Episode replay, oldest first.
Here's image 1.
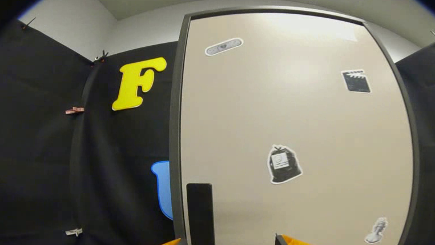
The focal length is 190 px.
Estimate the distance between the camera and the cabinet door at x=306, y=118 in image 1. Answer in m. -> The cabinet door at x=306, y=118 in image 1 sits 0.218 meters from the camera.
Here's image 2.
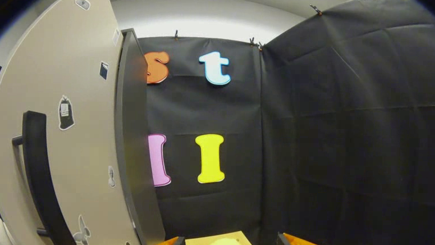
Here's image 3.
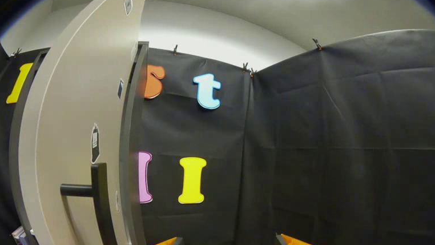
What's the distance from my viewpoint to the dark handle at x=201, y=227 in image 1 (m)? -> The distance between the camera and the dark handle at x=201, y=227 in image 1 comes out to 0.194 meters.
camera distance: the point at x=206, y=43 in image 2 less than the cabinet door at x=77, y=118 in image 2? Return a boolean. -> false
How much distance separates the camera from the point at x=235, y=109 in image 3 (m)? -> The estimated depth of the point at x=235, y=109 in image 3 from the camera is 0.332 meters.
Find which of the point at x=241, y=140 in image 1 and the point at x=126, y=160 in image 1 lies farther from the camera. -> From the camera's viewpoint, the farther of the point at x=241, y=140 in image 1 and the point at x=126, y=160 in image 1 is the point at x=126, y=160 in image 1.
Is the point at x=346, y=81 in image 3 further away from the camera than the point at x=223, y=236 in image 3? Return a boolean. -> false
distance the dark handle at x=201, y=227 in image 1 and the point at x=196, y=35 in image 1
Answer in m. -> From the dark handle at x=201, y=227 in image 1 to the point at x=196, y=35 in image 1 it is 0.353 meters.
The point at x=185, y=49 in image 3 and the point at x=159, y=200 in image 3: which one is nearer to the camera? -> Between the point at x=159, y=200 in image 3 and the point at x=185, y=49 in image 3, the nearer to the camera turns out to be the point at x=159, y=200 in image 3.
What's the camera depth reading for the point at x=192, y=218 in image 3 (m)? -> The distance from the camera to the point at x=192, y=218 in image 3 is 0.252 meters.
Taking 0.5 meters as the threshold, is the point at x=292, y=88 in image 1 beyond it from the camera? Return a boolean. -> false
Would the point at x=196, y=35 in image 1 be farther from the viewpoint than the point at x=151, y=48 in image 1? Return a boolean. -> false
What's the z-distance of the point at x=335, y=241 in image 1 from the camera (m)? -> The image puts the point at x=335, y=241 in image 1 at a depth of 0.157 meters.
